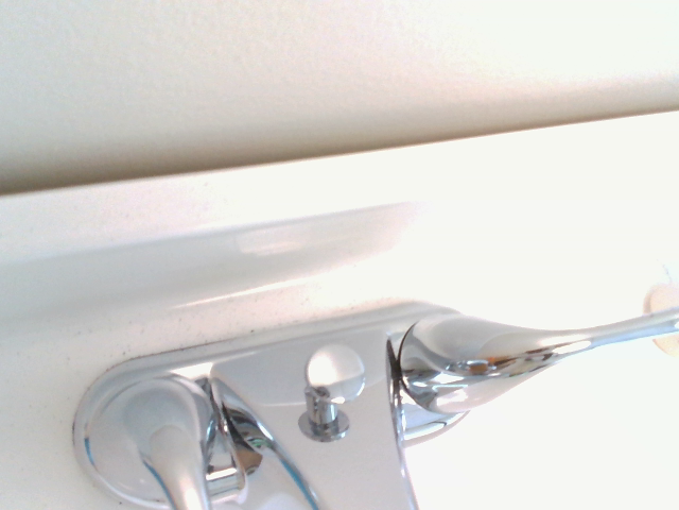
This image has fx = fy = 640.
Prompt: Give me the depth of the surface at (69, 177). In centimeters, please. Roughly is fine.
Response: It's roughly 22 centimeters from the lens.

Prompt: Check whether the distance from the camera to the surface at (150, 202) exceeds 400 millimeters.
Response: no

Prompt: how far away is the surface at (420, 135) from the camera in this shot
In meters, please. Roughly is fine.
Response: Looks like 0.26 meters.

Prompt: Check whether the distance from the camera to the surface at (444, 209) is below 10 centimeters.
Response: no

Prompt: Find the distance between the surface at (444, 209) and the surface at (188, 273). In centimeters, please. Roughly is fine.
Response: My estimate is 10 centimeters.

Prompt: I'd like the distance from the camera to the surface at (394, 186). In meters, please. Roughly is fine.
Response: Maybe 0.24 meters.

